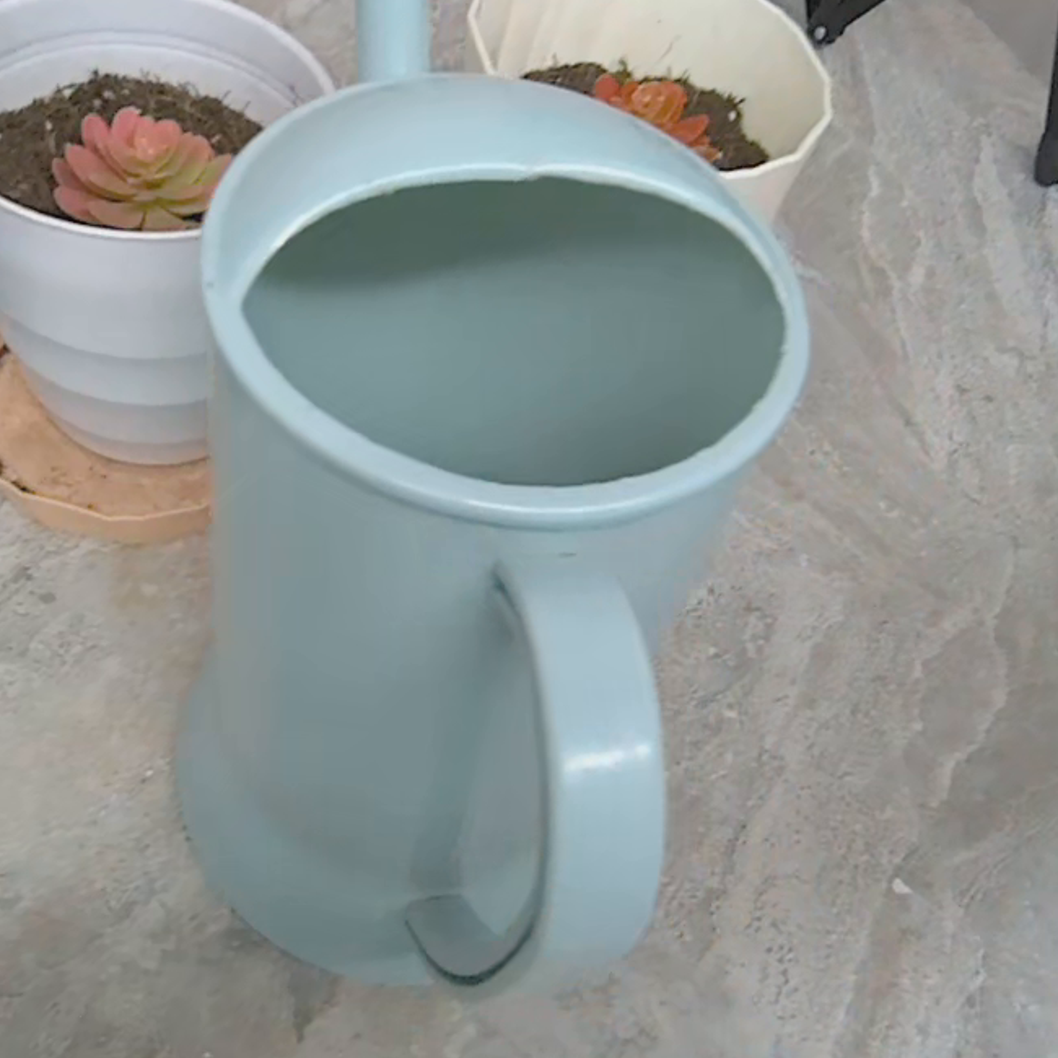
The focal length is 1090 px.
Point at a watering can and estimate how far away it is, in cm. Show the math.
Pixel: (459, 581)
Edges: (201, 249), (788, 411)
Size in the image = √((788 - 201)² + (411 - 249)²) = 609 px
Physical size ≈ 10.1 cm
Depth = focal length × physical size / size in the image = 1090 × 10.1 / 609 = 18.1 cm
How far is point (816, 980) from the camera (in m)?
0.35
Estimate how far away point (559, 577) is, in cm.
17.5
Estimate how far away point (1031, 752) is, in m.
0.41
